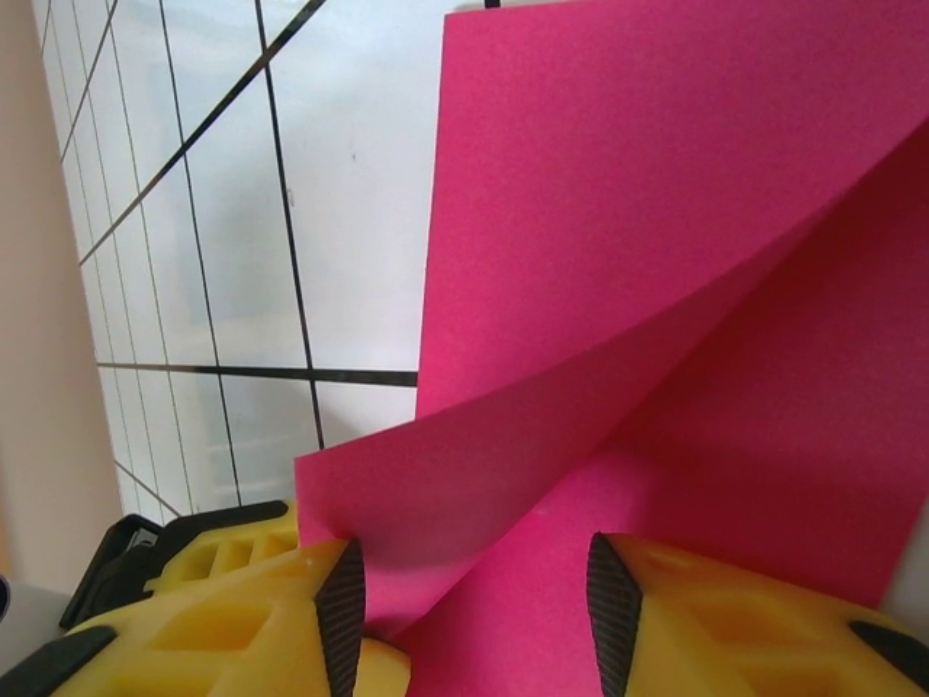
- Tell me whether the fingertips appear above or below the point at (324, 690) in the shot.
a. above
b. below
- a
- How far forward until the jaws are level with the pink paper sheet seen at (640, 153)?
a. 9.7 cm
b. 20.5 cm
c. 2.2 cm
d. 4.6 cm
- c
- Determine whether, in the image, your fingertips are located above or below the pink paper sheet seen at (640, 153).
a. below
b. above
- a
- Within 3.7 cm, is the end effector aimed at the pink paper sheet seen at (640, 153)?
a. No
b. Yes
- a
